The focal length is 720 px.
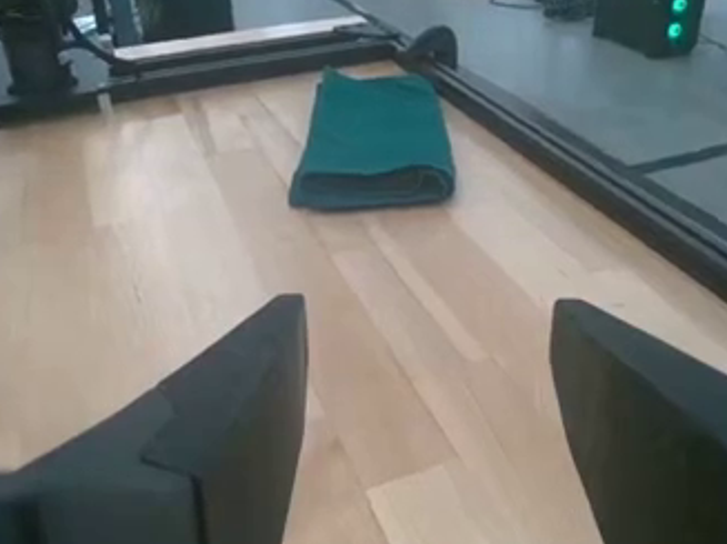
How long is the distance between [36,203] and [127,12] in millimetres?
1675

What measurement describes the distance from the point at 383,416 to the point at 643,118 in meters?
2.521

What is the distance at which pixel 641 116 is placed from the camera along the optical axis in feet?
8.526

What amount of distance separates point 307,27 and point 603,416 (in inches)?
32.92

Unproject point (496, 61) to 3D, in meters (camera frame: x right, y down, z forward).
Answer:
(0.592, -0.943, 3.156)

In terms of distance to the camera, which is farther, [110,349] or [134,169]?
[134,169]

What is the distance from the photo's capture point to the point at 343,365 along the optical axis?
38.4 cm

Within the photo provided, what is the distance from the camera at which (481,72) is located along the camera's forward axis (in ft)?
9.959

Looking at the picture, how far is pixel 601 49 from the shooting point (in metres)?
3.214

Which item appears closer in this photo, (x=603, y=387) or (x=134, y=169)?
(x=603, y=387)

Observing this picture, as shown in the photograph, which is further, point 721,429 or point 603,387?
point 603,387

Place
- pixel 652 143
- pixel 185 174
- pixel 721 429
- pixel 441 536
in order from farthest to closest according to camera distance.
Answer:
pixel 652 143 → pixel 185 174 → pixel 441 536 → pixel 721 429

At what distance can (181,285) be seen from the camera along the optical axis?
44.7 centimetres

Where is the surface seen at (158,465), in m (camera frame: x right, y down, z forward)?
(-0.017, 0.016, 0.062)

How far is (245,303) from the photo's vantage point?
430 mm

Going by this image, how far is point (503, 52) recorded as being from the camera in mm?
3239

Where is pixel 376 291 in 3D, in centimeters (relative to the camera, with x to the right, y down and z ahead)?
(0.8, 1.1, 43.8)

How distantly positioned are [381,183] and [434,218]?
4.9cm

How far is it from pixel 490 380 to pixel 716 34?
3.457 m

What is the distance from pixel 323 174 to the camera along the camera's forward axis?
52.6 centimetres

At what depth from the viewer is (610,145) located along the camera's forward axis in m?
2.417

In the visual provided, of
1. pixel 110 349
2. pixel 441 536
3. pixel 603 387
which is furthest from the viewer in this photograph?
pixel 110 349

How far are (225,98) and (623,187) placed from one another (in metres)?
0.405
